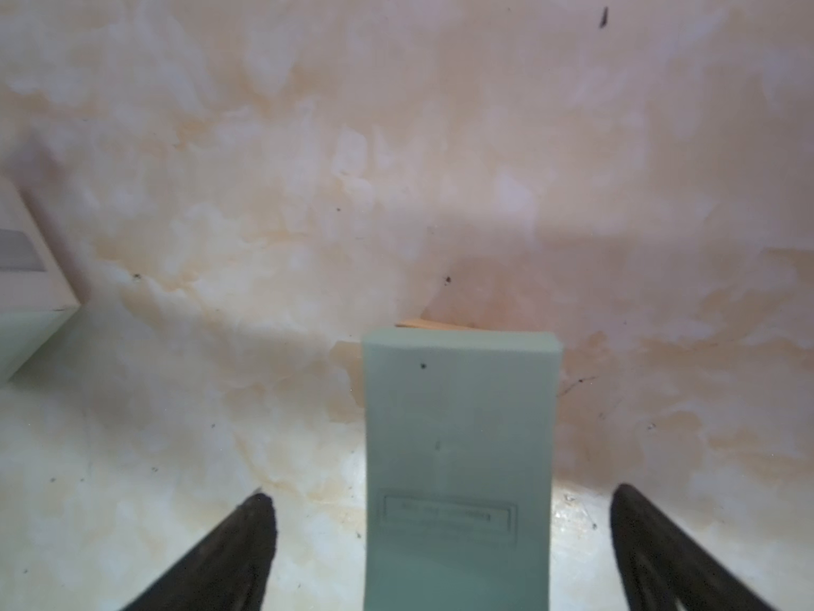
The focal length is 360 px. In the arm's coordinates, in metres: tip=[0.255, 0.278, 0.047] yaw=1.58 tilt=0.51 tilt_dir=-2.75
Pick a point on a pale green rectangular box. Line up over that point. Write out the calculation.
Pale green rectangular box: at (460, 430)
Going straight down, the gripper lands at: (445, 509)
Error right in the image ≈ 0.004 m
Error up in the image ≈ 0.022 m
Image right, in the arm's axes = (cos(yaw), sin(yaw)) = (cos(1.58), sin(1.58)) = (-0.009, 1.000)
Image up, in the arm's axes = (-sin(yaw), cos(yaw)) = (-1.000, -0.009)
Move = error right × image right + error up × image up = 0.004 × (-0.009, 1.000) + 0.022 × (-1.000, -0.009) = (-0.022, 0.004) m
Goal = tip + move = (0.255, 0.278) + (-0.022, 0.004) = (0.233, 0.282) m
Length of the move = √((-0.022)² + 0.004²) = 0.022 m
Lined up to begin with (within 0.02 m)? 0.022 ≥ 0.02, so no
